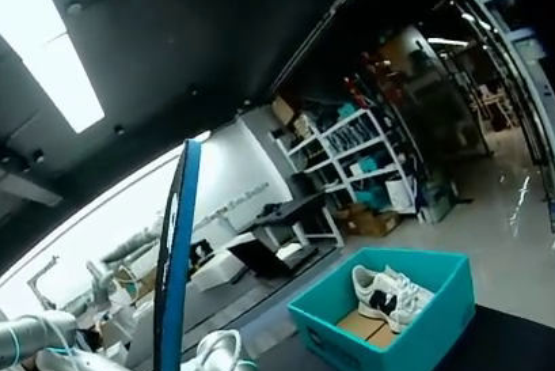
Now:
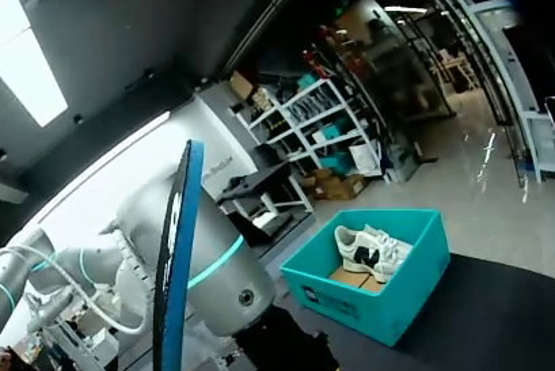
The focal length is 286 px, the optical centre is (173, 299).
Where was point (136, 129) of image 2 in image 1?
[175, 146]
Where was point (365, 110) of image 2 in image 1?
[404, 144]
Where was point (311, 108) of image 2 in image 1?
[350, 138]
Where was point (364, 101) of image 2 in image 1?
[403, 134]
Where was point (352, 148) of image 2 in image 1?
[388, 183]
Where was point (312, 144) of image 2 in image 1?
[349, 176]
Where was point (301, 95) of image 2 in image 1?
[341, 125]
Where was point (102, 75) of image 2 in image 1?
[144, 88]
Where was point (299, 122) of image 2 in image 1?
[337, 153]
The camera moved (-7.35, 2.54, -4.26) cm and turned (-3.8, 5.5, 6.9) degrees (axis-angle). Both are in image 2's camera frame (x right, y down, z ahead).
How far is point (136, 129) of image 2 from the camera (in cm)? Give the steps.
Same point in image 1: (175, 146)
Lens distortion: too large to triangulate
Estimated depth ≈ 416.0 cm
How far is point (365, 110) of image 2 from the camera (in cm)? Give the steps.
Same point in image 1: (404, 144)
Lens distortion: too large to triangulate
Estimated depth ≈ 206.6 cm
